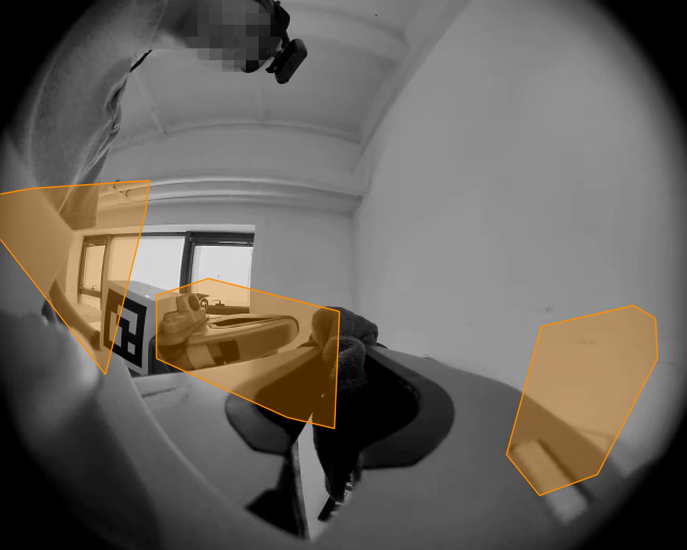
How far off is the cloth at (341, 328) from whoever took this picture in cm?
10.9 centimeters
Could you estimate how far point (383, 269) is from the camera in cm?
114.2 centimeters
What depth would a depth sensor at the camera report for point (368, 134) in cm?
144.4 centimeters
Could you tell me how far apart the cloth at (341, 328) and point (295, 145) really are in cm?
213.0 centimeters
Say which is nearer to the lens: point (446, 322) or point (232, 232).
point (446, 322)
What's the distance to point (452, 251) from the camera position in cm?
61.1 centimeters
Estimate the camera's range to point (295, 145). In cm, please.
155.5 centimeters
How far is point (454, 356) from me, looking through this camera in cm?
54.6 centimeters
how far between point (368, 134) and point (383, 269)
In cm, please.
148.1 centimeters
